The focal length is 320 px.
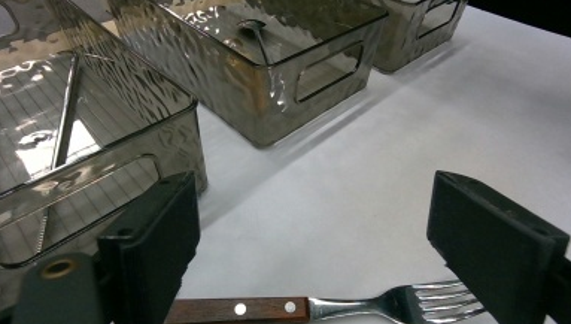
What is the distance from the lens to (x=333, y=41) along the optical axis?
24.5 cm

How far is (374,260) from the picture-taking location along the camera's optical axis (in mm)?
205

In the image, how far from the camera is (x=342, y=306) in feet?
0.594

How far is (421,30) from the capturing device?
1.149ft

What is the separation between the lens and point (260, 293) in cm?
18.7

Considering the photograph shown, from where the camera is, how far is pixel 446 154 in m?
0.275

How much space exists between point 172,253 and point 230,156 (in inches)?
7.36

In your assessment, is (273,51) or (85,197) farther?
(273,51)

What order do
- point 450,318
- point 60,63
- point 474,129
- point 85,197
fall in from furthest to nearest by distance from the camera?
1. point 60,63
2. point 474,129
3. point 85,197
4. point 450,318

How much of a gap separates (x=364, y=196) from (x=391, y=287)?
0.069 m

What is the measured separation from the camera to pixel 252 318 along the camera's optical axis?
0.169 m

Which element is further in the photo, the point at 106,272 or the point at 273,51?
the point at 273,51

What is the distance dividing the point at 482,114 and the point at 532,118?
51mm

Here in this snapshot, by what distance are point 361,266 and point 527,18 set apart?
1.891 feet

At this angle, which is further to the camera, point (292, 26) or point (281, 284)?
point (292, 26)

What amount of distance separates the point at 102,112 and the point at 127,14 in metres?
0.113

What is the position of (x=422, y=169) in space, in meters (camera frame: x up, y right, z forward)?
(-0.006, 0.112, 0.262)

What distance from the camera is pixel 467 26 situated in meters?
0.459

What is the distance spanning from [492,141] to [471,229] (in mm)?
256

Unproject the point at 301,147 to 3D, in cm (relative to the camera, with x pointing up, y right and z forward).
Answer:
(1.2, 1.4, 27.3)

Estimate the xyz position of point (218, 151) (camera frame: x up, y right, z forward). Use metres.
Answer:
(0.008, -0.055, 0.265)

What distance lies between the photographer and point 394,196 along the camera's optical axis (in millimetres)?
241

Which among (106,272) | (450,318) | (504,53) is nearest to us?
(106,272)
